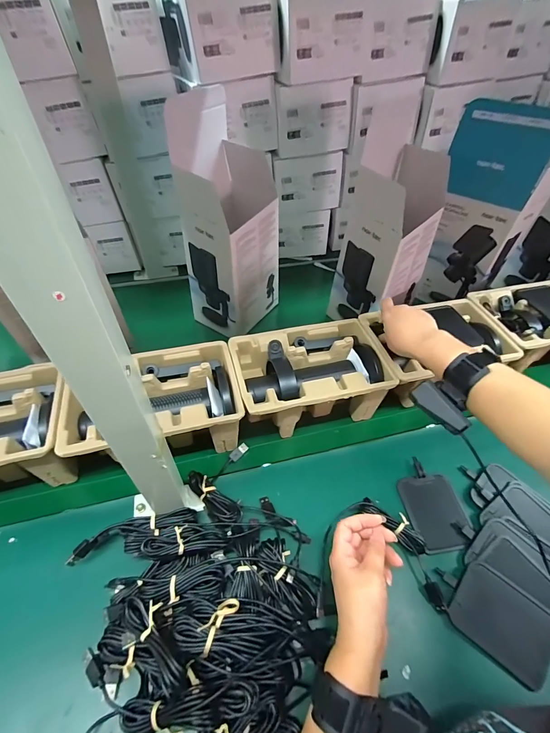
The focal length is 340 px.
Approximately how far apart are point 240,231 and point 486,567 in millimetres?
553

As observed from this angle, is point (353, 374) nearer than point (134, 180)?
Yes

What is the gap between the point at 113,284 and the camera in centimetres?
74.4

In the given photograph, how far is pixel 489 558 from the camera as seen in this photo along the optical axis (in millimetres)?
406

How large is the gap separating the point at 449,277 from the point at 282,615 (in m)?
0.665

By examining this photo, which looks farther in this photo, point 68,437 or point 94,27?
point 94,27

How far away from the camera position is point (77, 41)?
501 millimetres

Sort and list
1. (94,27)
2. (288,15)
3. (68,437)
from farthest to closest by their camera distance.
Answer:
(288,15), (94,27), (68,437)

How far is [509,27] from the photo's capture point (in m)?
0.637

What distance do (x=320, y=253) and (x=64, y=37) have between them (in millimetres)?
591

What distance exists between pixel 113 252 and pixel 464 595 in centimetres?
84.0

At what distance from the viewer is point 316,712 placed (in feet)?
0.918

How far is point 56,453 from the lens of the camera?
386 mm

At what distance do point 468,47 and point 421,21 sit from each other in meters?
0.102

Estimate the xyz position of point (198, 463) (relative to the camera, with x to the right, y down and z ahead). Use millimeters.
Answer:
(-113, 143, 497)

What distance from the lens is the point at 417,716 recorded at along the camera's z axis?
0.855 feet

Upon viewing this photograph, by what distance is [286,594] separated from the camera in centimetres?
37.1

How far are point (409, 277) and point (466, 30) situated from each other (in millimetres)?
443

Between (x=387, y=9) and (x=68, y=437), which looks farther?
(x=387, y=9)

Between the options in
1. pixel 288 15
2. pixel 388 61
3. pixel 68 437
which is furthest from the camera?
pixel 388 61

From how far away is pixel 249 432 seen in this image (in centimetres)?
53.9

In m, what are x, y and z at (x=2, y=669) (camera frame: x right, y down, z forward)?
(-0.324, 0.360, 0.401)

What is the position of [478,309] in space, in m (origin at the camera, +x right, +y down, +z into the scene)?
(0.360, -0.101, 0.596)
